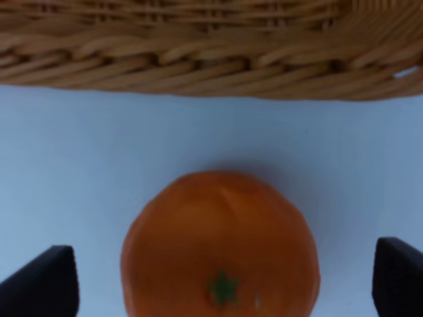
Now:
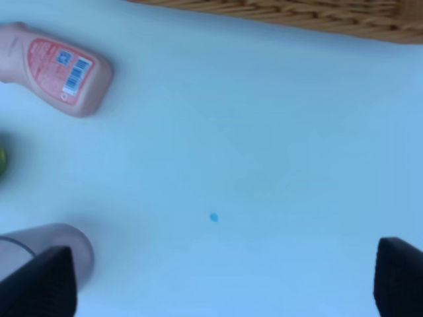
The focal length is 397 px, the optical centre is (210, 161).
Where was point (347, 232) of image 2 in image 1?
out of view
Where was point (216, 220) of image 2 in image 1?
out of view
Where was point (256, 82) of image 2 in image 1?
[124, 171]
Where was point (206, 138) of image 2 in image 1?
hidden
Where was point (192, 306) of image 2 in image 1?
out of view
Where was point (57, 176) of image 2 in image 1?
out of view
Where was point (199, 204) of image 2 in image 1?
out of view
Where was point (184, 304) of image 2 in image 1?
out of view
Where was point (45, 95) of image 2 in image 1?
out of view
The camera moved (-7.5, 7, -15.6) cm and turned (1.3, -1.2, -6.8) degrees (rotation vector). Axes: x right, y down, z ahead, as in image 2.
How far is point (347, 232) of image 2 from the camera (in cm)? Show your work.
In image 1: out of view, so can't triangulate
Depth by eye ≈ 32.8 cm
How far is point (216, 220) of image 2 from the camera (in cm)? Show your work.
In image 1: out of view, so can't triangulate
Depth by eye ≈ 33.6 cm
